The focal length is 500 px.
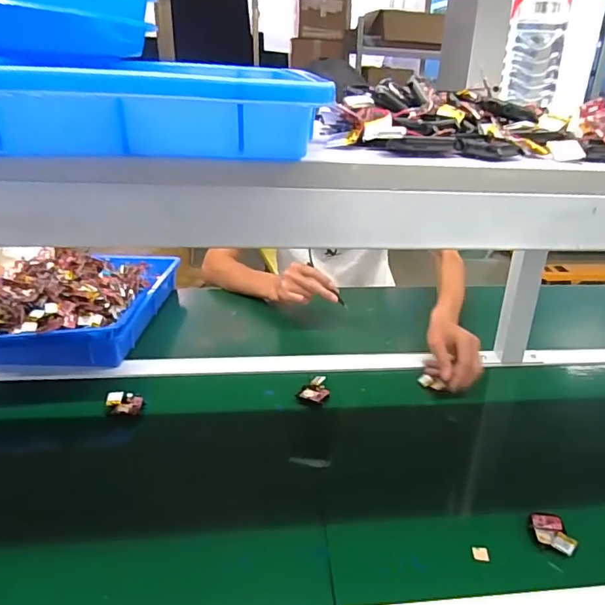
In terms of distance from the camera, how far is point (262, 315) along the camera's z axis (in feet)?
3.37

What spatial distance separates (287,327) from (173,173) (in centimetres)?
73.2

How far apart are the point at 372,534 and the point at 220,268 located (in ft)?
2.11

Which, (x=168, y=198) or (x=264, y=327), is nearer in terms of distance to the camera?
(x=168, y=198)

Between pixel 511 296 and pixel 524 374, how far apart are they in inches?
7.49

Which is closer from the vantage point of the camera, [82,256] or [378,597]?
[378,597]

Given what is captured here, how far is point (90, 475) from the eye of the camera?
3.023 feet

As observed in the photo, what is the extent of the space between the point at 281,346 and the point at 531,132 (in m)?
0.70

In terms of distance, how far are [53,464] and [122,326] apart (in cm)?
28.3

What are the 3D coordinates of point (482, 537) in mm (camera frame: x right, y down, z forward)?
(199, 258, 542)

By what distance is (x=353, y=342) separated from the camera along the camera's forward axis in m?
1.04

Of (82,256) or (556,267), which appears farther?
(556,267)

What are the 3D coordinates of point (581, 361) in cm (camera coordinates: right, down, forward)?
(47.1, 9.9, 80.8)

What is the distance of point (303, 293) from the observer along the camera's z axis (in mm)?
910

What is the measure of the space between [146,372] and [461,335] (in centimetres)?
51.3

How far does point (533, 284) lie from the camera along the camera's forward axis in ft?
2.50

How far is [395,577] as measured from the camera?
55.1cm

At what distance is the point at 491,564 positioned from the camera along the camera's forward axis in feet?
1.76

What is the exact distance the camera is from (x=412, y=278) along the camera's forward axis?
2.25 metres

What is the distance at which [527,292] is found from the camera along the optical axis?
769 millimetres

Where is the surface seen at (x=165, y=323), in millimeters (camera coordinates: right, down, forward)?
(-266, 39, 1013)

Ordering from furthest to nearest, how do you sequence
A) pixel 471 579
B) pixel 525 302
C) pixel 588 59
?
pixel 525 302
pixel 588 59
pixel 471 579

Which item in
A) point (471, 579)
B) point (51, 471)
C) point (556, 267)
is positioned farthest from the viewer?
point (556, 267)
